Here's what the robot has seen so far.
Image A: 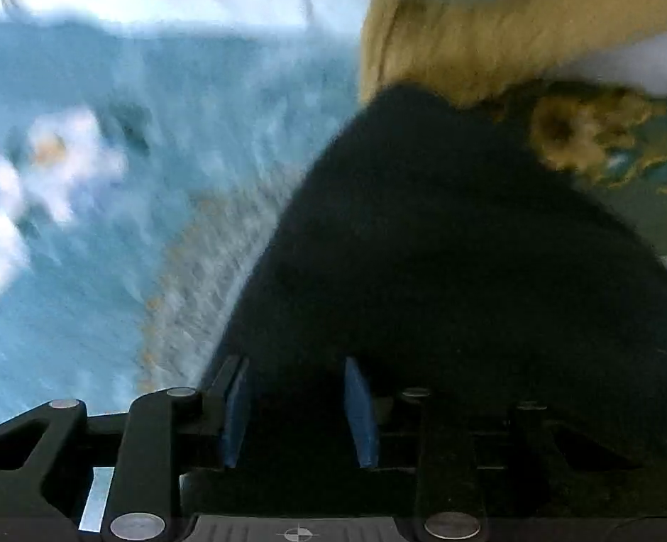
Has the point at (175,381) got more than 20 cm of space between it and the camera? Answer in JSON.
{"estimate": true}

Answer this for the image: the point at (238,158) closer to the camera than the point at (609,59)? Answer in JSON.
{"estimate": false}

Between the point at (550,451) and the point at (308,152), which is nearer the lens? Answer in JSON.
{"estimate": "point at (550,451)"}

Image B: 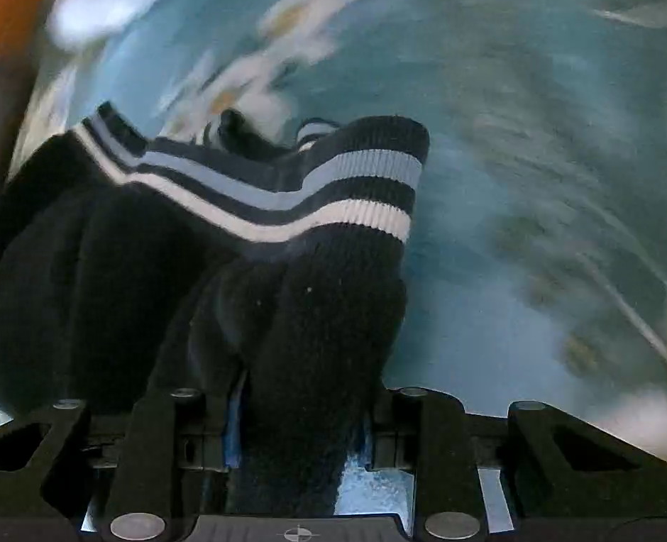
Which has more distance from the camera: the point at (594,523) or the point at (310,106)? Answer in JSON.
{"estimate": "point at (310,106)"}

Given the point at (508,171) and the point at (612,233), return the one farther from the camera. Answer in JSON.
{"estimate": "point at (508,171)"}

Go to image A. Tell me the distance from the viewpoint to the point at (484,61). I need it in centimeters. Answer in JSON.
{"estimate_cm": 19.9}

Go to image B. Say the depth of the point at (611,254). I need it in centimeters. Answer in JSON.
{"estimate_cm": 17.7}

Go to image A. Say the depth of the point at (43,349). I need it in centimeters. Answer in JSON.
{"estimate_cm": 28.4}

